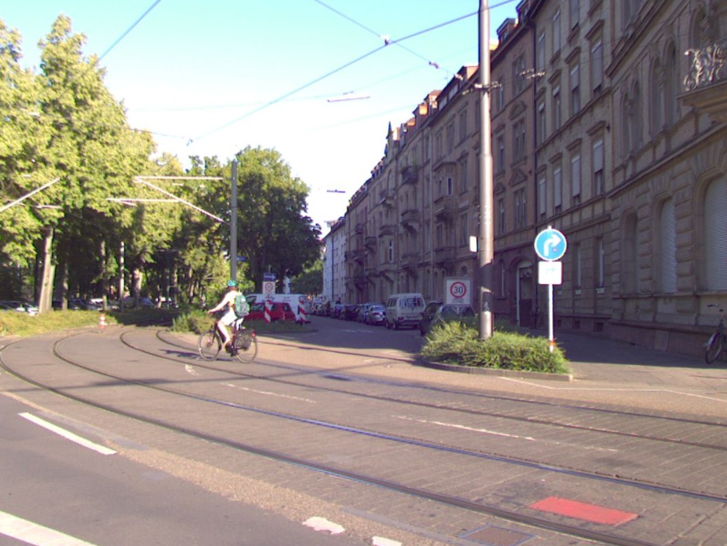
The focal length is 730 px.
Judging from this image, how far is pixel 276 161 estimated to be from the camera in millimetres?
71439

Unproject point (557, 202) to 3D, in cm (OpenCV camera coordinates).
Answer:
(876, -307, 3333)

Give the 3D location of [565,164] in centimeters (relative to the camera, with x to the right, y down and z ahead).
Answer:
(873, -455, 3188)

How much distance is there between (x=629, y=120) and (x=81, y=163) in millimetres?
29439

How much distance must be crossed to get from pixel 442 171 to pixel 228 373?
40.4 meters

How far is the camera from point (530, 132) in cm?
3751

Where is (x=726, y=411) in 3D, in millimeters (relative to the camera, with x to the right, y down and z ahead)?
(4641, 1724, 9462)

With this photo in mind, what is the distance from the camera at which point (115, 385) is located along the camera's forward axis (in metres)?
12.0

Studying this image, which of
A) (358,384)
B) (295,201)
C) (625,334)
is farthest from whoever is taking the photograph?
(295,201)

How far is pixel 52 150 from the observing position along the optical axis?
4155 centimetres

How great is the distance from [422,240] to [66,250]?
2861cm

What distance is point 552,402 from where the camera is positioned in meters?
10.5

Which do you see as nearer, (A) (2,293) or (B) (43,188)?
(B) (43,188)

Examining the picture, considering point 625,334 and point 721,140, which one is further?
point 625,334

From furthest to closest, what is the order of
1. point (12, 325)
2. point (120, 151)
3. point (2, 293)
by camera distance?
point (2, 293)
point (120, 151)
point (12, 325)

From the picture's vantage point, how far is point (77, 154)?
40466mm

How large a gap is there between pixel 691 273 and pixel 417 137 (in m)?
48.5

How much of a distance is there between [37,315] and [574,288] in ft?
97.8

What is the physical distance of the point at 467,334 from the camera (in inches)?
726

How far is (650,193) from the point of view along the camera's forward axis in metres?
21.2

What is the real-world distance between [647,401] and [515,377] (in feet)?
12.4

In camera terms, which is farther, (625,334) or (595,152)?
(595,152)

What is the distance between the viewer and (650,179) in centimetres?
2136
